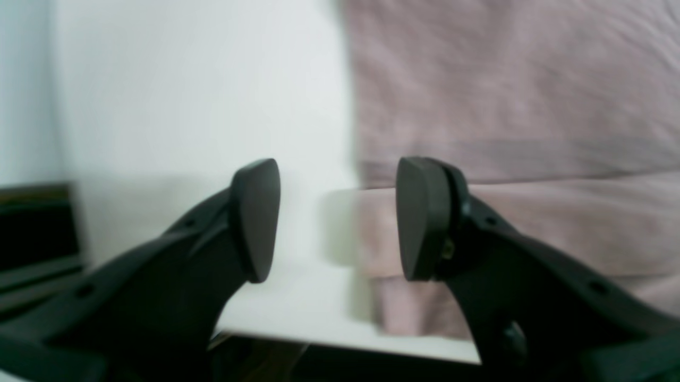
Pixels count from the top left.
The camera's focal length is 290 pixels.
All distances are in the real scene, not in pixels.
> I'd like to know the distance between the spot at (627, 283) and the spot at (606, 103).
9.5 cm.
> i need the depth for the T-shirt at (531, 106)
15.8 cm.
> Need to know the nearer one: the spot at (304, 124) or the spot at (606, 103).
The spot at (606, 103).
